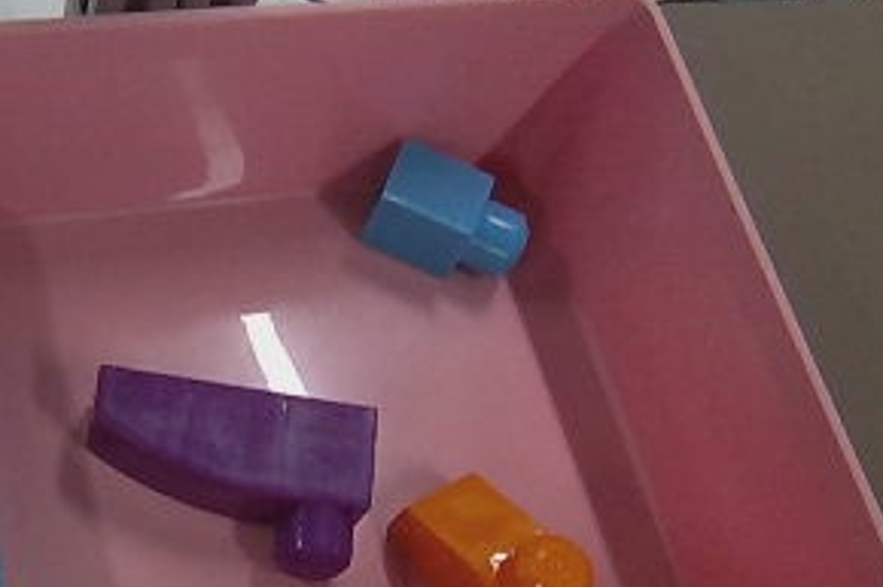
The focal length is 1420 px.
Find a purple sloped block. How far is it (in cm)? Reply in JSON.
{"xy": [251, 454], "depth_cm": 46.7}
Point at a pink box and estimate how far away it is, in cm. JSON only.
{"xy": [138, 190], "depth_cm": 52.0}
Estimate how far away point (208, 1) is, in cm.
52.1
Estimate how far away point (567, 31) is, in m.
0.51
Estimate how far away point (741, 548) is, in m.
0.49
